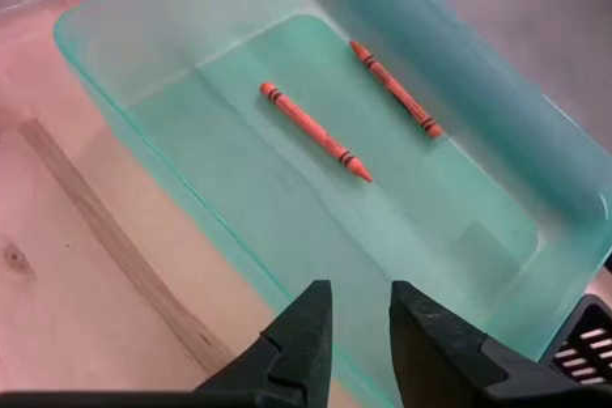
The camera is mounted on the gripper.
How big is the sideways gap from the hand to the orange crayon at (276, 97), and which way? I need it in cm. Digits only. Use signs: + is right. -4.3
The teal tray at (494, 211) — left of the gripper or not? No
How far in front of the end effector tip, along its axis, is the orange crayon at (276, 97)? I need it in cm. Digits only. 18.2
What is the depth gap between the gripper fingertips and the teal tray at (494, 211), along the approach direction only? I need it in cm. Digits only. 17.2
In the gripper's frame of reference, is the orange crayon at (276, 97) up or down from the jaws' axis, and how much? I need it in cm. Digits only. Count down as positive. -4.1
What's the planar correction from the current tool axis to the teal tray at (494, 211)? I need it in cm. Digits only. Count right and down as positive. [9.9, 3.0]
